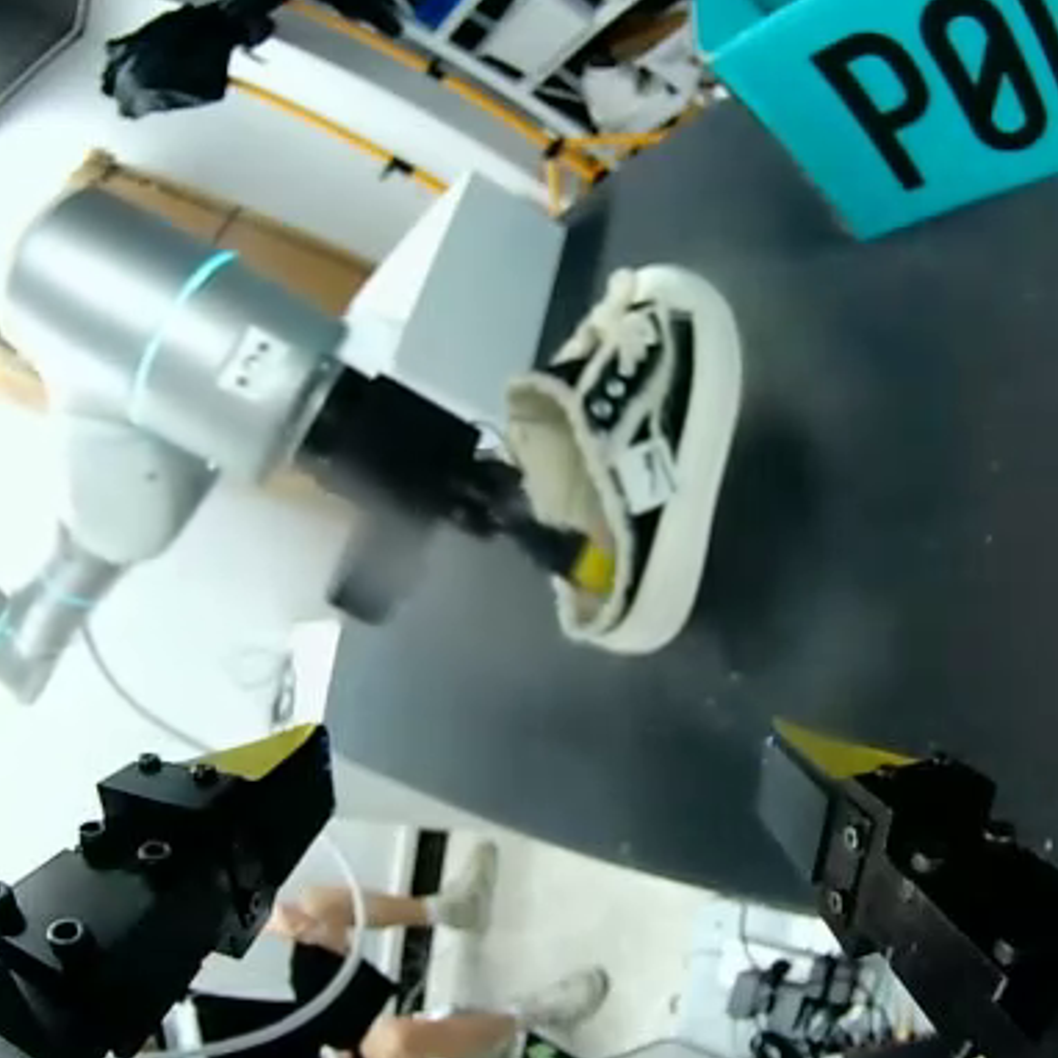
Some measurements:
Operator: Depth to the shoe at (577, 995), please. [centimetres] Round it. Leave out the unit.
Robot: 104
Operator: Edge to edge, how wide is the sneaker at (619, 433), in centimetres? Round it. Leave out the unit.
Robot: 13
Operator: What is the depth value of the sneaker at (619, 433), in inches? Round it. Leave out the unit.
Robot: 12
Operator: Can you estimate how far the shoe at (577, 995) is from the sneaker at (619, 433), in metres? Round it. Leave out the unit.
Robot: 1.35
